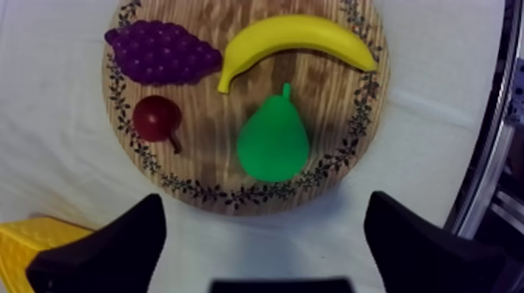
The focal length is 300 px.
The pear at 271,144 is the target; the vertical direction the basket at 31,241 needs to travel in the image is up.
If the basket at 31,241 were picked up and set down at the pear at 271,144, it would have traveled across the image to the right.
